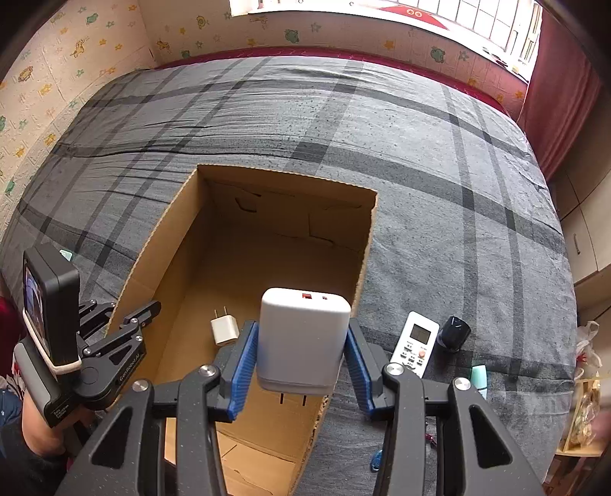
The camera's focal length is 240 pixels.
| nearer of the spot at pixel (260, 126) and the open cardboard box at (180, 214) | The open cardboard box at (180, 214) |
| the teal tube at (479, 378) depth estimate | 21.5 centimetres |
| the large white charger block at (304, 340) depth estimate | 9.8 centimetres |
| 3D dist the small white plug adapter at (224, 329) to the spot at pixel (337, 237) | 17.7 centimetres |
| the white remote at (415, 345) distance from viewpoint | 24.6 centimetres |
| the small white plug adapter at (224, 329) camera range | 25.0 centimetres |
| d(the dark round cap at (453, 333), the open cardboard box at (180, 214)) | 35.1 centimetres |
